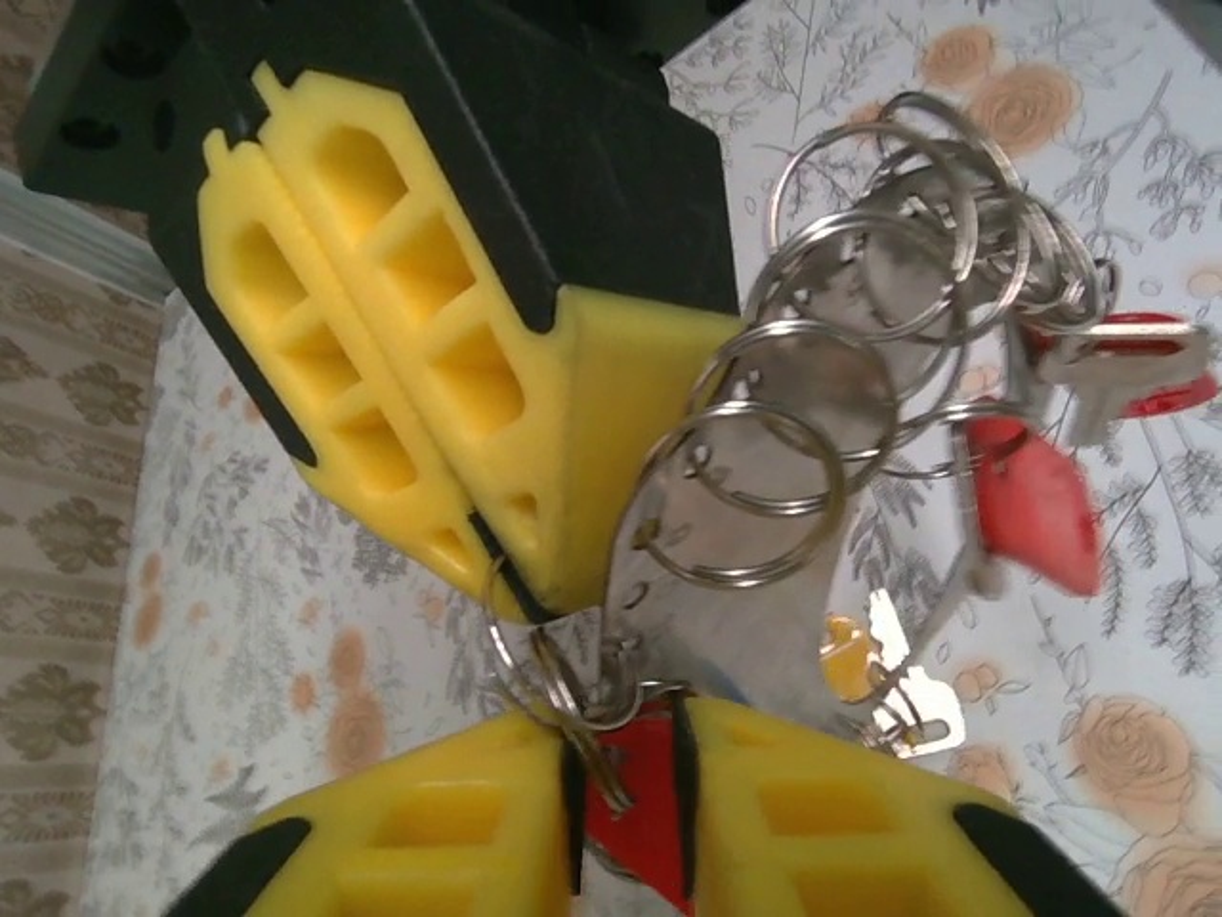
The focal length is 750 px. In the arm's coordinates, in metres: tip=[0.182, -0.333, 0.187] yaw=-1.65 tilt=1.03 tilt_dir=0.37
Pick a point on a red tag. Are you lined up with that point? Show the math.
Red tag: pixel (638, 740)
Spot straight below the gripper: (631, 731)
Error right in the picture ≈ 0.000 m
Error up in the picture ≈ -0.001 m
Picture right, in the arm's axes = (cos(yaw), sin(yaw)) = (cos(-1.65), sin(-1.65)) = (-0.079, -0.997)
Picture up, in the arm's axes = (-sin(yaw), cos(yaw)) = (0.997, -0.079)
Move = error right × picture right + error up × picture up = 0.000 × (-0.079, -0.997) + (-0.001) × (0.997, -0.079) = (-0.001, 0.000) m
Goal = tip + move = (0.182, -0.333) + (-0.001, 0.000) = (0.181, -0.333) m
Distance to move = √((-0.001)² + 0.000²) = 0.001 m
Lined up (within 0.02 m)? 0.001 < 0.02, so yes
